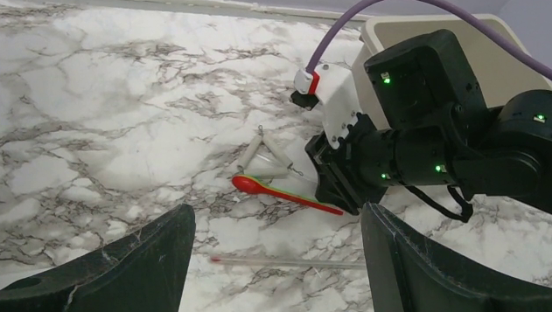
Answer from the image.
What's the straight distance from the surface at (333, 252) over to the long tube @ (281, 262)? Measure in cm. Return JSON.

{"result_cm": 7.1}

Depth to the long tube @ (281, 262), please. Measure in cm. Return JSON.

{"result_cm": 42.6}

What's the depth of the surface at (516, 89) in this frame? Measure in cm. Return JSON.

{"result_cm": 56.4}

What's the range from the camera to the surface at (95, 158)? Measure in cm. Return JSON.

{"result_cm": 42.5}

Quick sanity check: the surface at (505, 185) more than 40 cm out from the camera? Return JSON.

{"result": false}

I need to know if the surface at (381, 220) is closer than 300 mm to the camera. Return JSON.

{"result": true}

